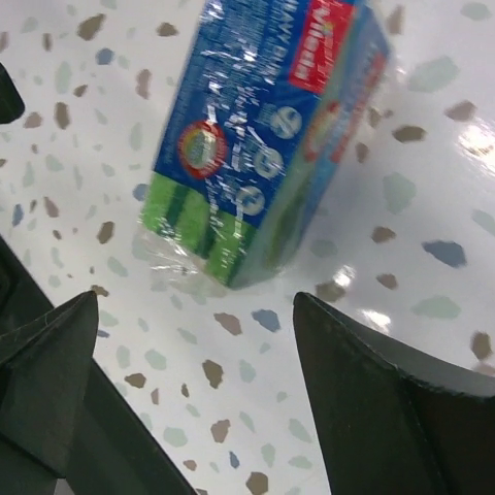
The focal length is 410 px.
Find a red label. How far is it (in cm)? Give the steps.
Pixel: (328, 15)
Endpoints: (300, 39), (338, 50)
Span in pixels = √((338 − 300)² + (50 − 39)²) = 40 px
Real span ≈ 1.4 cm
Depth = focal length × real span ÷ span in pixels = 410 × 1.4 ÷ 40 = 14.3 cm
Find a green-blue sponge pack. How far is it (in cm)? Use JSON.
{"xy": [279, 79], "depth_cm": 15.2}
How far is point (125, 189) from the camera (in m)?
0.290
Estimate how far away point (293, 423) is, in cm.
24.8
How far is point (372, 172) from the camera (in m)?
0.208
